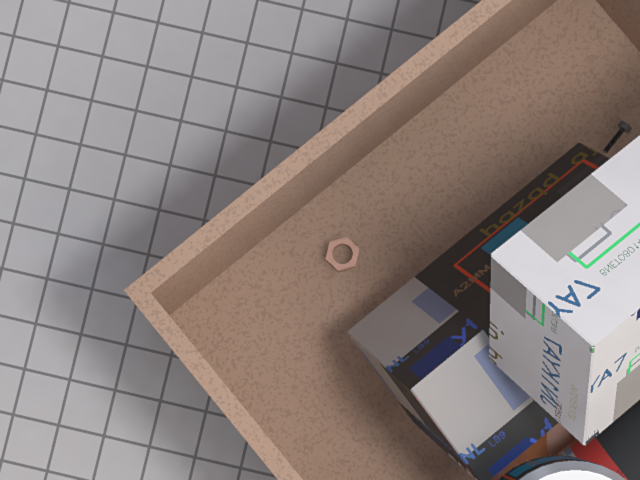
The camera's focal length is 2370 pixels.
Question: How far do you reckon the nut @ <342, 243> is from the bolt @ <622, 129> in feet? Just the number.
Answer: 0.5

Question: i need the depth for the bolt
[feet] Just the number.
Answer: 4.1

